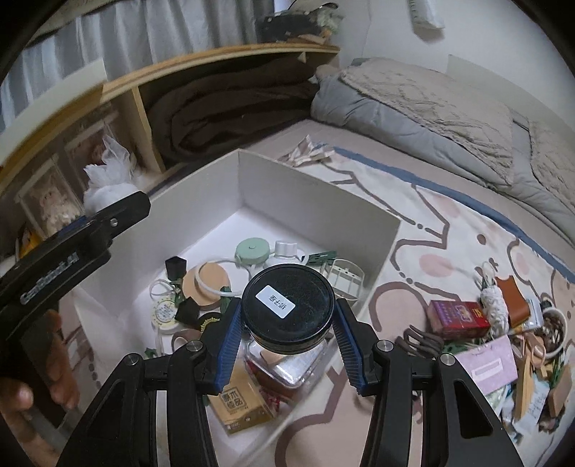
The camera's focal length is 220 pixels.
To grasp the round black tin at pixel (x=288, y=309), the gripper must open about 1.8 inches.
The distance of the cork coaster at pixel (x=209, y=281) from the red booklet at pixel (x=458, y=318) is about 12.8 inches.
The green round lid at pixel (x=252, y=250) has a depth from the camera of 12.3 inches.
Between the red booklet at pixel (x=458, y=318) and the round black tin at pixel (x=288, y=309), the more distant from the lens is the red booklet.
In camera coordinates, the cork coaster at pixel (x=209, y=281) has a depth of 10.9 inches.
